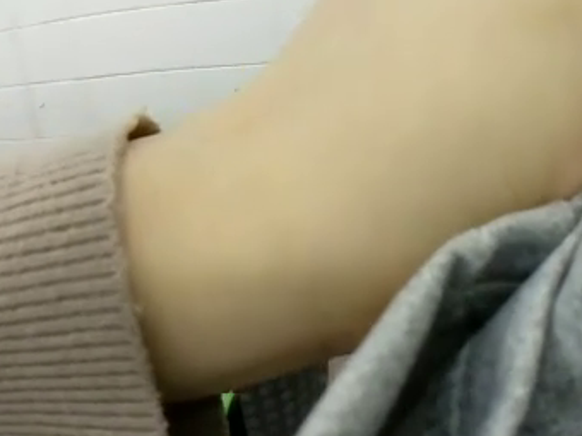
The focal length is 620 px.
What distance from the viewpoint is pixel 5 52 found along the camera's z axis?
1.883 metres

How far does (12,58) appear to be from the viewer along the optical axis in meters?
1.887

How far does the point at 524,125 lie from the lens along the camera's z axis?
9.5 centimetres

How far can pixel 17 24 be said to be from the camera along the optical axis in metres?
1.832

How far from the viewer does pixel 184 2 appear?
1701 millimetres

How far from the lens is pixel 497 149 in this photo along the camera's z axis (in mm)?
95

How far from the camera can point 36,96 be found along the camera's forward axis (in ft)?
6.312
